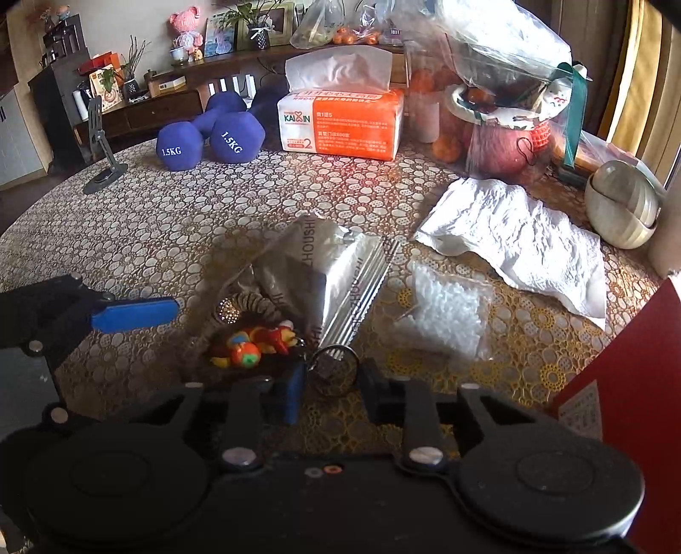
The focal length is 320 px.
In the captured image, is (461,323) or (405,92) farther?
(405,92)

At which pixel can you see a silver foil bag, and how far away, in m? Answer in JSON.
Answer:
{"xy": [319, 264], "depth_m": 0.168}

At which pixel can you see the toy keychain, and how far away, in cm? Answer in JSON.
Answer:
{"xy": [253, 341], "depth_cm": 16.5}

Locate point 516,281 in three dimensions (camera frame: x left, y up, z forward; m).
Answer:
(-0.133, 0.007, 0.206)

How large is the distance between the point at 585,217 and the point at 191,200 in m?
0.430

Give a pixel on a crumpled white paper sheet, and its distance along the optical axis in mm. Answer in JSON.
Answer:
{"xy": [519, 230], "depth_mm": 243}

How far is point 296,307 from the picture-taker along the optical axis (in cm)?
17.0

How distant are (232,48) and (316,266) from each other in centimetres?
188.0

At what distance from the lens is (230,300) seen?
0.184 metres

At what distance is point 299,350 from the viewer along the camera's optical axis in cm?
16.0

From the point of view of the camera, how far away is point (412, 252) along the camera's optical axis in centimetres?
23.3

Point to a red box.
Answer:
(630,362)

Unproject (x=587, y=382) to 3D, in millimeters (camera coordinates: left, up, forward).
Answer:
(-124, -45, 114)

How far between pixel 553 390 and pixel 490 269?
0.102 metres

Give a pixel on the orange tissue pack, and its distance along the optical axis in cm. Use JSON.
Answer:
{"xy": [341, 124], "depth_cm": 29.9}

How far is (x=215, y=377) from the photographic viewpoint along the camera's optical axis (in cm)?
16.3

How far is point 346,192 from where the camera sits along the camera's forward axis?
0.940 feet

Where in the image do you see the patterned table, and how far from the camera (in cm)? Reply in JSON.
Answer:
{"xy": [179, 222], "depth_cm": 27.4}

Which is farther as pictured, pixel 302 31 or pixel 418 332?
pixel 302 31

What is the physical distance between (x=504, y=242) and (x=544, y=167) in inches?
6.27

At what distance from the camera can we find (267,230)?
256mm

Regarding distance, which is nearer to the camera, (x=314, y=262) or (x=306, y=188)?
(x=314, y=262)

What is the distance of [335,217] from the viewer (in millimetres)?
262
